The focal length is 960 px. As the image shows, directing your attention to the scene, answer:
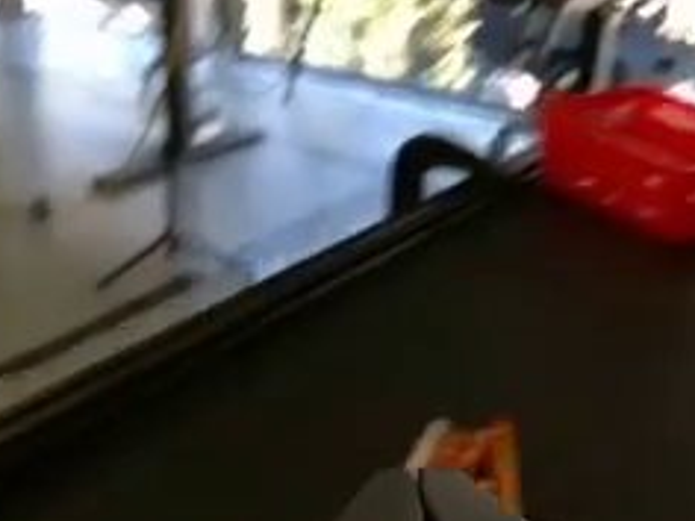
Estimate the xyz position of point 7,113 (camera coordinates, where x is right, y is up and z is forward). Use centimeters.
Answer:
(-130.9, 56.2, 364.5)

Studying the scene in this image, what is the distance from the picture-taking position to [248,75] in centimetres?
411.9

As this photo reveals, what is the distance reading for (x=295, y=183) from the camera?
3.099 m

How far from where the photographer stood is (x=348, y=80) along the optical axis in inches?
153.61

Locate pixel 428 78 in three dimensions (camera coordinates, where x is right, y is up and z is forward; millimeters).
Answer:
(296, 678, 3679)

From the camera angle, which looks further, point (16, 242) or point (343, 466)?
point (16, 242)

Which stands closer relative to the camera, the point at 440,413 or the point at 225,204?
the point at 440,413

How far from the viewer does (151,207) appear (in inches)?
113.06

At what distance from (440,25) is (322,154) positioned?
0.686 meters

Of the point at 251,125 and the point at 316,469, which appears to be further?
the point at 251,125

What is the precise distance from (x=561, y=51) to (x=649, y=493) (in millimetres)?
2204

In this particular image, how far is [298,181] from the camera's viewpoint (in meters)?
3.127

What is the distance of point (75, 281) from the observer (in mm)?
2426

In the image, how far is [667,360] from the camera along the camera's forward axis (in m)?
0.489

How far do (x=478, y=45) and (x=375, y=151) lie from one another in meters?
0.525

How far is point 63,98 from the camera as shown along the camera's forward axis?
3.811m

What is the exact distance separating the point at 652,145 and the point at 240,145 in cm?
276.6
